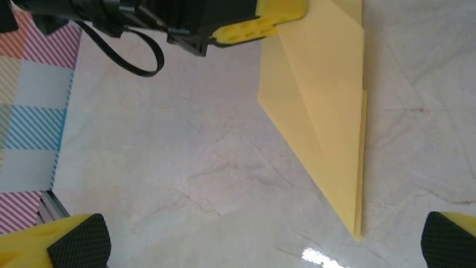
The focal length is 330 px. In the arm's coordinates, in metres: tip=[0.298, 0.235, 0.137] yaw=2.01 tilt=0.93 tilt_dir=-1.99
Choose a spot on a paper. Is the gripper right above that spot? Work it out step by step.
Paper: pixel (312, 96)
Spot straight below the gripper: (410, 198)
Offset right in the image ≈ -0.049 m
Offset up in the image ≈ 0.065 m
Image right, in the arm's axes = (cos(yaw), sin(yaw)) = (cos(2.01), sin(2.01)) = (-0.425, 0.905)
Image up, in the arm's axes = (-sin(yaw), cos(yaw)) = (-0.905, -0.425)
Move = offset right * image right + offset up * image up = -0.049 * (-0.425, 0.905) + 0.065 * (-0.905, -0.425) = (-0.038, -0.072) m
Goal = tip + move = (0.298, 0.235) + (-0.038, -0.072) = (0.260, 0.163) m
Distance to move = sqrt((-0.038)^2 + (-0.072)^2) = 0.081 m
Lined up (within 0.02 m)? 0.081 >= 0.02, so no
